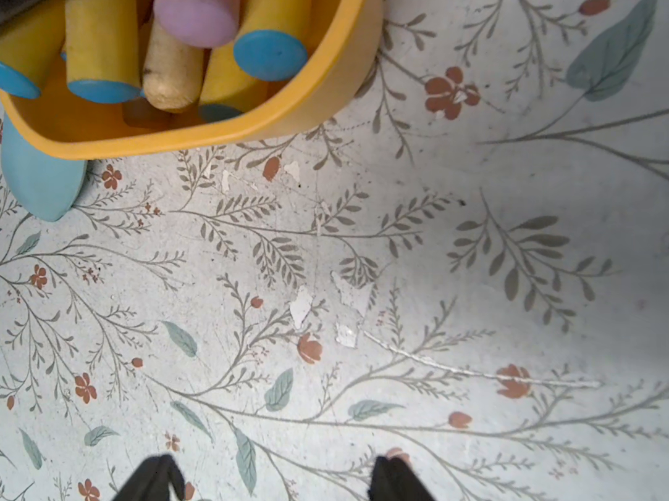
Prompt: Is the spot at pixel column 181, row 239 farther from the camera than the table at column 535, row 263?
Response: Yes

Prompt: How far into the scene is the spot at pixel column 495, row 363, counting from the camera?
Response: Around 17.1 centimeters.

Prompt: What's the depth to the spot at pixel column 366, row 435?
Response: Around 18.9 centimeters.

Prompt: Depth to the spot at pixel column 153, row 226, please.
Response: Roughly 21.7 centimeters.

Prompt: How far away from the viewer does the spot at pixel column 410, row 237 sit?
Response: Its depth is about 17.7 centimeters.

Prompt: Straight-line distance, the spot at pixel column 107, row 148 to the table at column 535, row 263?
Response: Around 16.1 centimeters.

